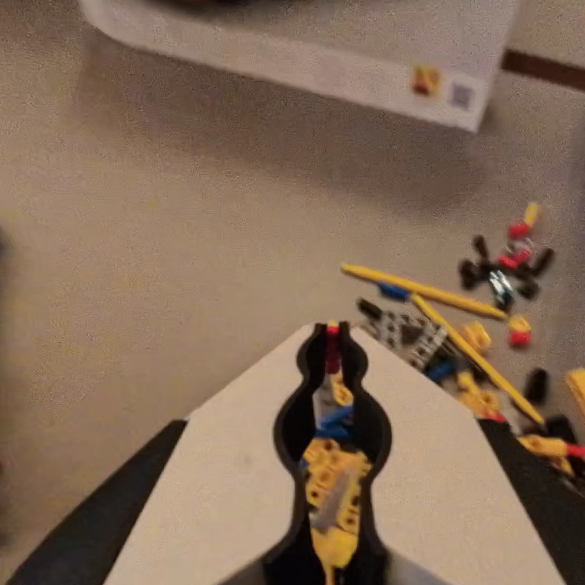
**What distance separates the surface at 353,310 from the camera? (Unit: inches) No need to be exact. Tell me briefly.**
Depth: 10 inches.

**which is nearer, the surface at 466,481 or the surface at 476,383
Tell me briefly.**
The nearer one is the surface at 466,481.

**How far does the camera sit from the surface at 194,504? (Unit: inches) No need to be exact. Tell me briefly.**
The surface at 194,504 sits about 3 inches away.

**Ranking the surface at 48,492 and the surface at 492,183 by distance from the camera, which comes out farther? Tell me briefly.**
The surface at 492,183 lies farther out.

**Tell me the distance between the camera and the surface at 477,65. (Unit: inches) No need to be exact. Tell me briefly.**
Around 11 inches.

**In three-dimensional space, how far apart are the surface at 466,481 and the surface at 492,183? (Unit: inches) No need to be exact. Tell me briefly.**
That's roughly 9 inches.

**how far apart the surface at 476,383 and the surface at 194,504
(Unit: inches) No need to be exact. Tell me briefly.**
My estimate is 7 inches.

